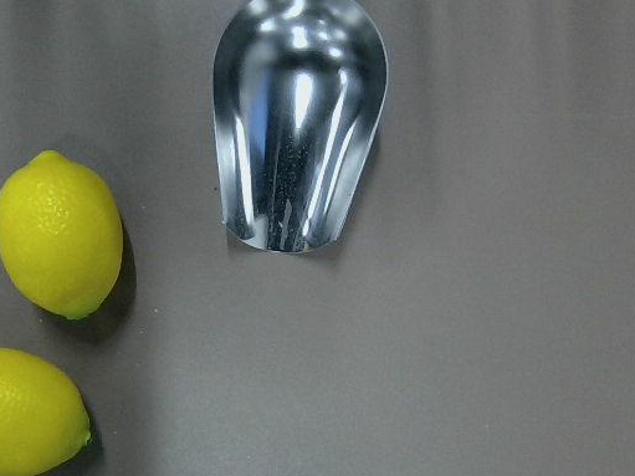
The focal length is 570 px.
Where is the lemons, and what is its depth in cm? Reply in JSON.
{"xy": [59, 231], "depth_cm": 29.5}
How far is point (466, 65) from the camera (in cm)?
36.1
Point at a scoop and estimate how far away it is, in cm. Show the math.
Location: (301, 117)
Edge pixels: (213, 110), (382, 110)
Size in pixels = 382 − 213 = 169 px
Actual size ≈ 9.6 cm
Distance from the camera = focal length × actual size / size in pixels = 570 × 9.6 / 169 = 32.4 cm
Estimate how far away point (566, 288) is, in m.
0.368
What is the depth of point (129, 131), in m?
0.357
